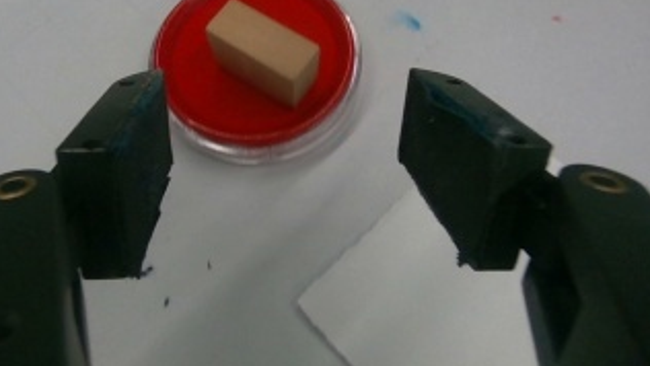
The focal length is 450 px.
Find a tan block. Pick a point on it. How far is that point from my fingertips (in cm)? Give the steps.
Where the fingertips would meet: at (283, 112), depth ≈ 10.8 cm
Tan block: at (264, 48), depth ≈ 14.2 cm
Forward = object depth - fingertip depth = 14.2 - 10.8 = 3.4 cm
Right of the fingertips ≈ -0.4 cm
Down from the fingertips ≈ -2.2 cm
Straight-line distance = √(forward² + right² + down²) = √(3.4² + (-0.4)² + (-2.2)²) = 4.1 cm
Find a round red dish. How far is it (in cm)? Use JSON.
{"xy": [219, 95], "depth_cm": 16.4}
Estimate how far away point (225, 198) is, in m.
0.162
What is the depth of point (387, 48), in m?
0.183
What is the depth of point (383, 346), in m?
0.140
